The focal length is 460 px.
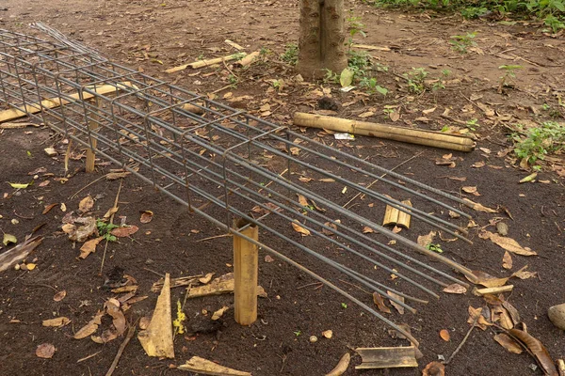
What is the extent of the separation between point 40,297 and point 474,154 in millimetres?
3313

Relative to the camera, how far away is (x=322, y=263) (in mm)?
2795

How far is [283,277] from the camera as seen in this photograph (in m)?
2.67

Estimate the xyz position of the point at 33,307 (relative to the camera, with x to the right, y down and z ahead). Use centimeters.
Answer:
(-135, 65, 249)

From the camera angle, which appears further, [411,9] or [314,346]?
[411,9]

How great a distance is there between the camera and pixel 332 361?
2.18 m

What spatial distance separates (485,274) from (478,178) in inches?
41.9

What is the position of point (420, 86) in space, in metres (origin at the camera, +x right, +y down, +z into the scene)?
(1.46, -1.07, 4.87)

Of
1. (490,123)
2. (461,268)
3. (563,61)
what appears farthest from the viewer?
(563,61)

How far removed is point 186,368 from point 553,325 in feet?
6.10

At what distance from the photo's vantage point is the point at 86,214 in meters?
3.22

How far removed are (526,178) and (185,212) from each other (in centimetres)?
254

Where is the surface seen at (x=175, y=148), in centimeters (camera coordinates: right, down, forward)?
(-94, -34, 402)

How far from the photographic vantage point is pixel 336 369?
2.13m

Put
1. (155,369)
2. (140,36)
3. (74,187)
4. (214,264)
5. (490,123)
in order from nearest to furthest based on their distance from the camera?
1. (155,369)
2. (214,264)
3. (74,187)
4. (490,123)
5. (140,36)

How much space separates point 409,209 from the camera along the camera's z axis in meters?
1.63

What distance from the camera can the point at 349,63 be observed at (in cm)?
536

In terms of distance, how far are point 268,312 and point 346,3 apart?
7953mm

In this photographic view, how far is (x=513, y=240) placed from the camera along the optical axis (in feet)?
9.62

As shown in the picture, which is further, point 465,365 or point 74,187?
point 74,187

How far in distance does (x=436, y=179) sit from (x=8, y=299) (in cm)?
295

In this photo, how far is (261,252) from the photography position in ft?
9.45
